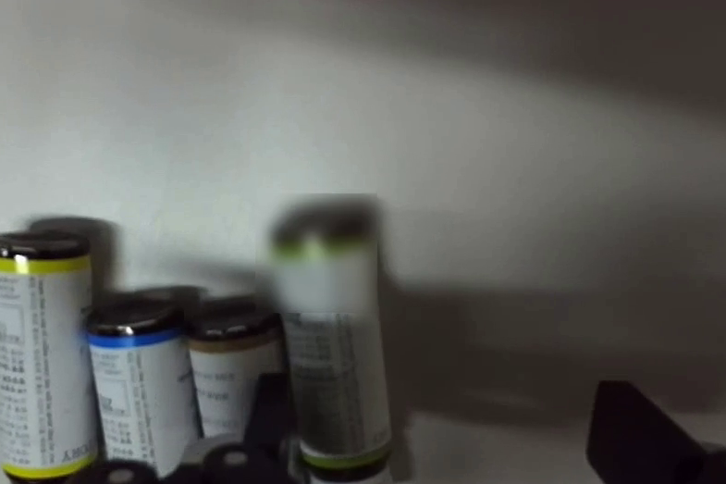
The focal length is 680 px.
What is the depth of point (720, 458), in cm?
12.3
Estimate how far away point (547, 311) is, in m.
0.17
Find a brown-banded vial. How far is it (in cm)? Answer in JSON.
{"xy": [237, 341], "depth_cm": 16.1}
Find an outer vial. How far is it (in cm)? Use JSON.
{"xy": [40, 265], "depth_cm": 15.8}
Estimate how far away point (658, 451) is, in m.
0.13
